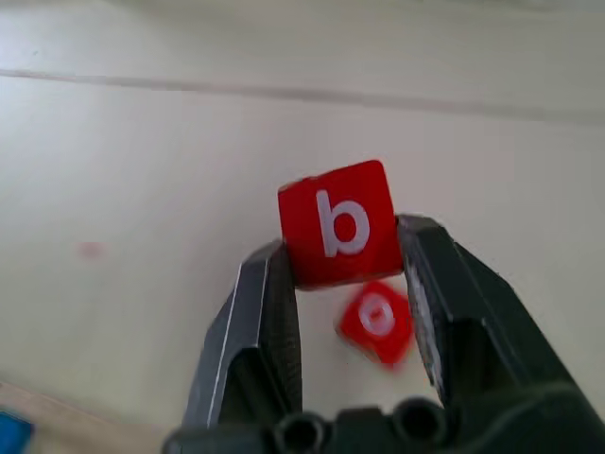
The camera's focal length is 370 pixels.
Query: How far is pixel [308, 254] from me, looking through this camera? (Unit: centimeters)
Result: 10.5
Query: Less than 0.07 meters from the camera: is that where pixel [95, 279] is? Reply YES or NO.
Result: NO
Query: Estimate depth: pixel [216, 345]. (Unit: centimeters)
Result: 6.7
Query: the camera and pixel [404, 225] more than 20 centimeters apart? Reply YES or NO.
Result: NO
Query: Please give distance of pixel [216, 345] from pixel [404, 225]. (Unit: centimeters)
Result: 5.4
